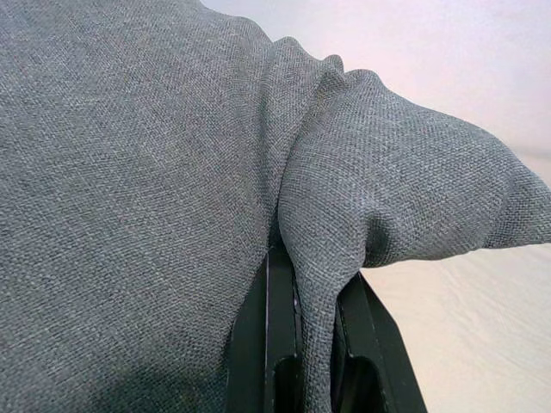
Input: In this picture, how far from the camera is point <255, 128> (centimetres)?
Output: About 11.5 cm.
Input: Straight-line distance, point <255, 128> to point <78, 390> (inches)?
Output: About 3.3 in apart.
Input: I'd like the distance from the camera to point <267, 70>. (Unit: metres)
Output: 0.125 m from the camera.
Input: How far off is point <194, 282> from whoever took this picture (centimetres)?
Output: About 8.3 cm.
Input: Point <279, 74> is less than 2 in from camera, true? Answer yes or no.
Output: no
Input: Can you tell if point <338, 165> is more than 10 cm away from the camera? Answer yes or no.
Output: no
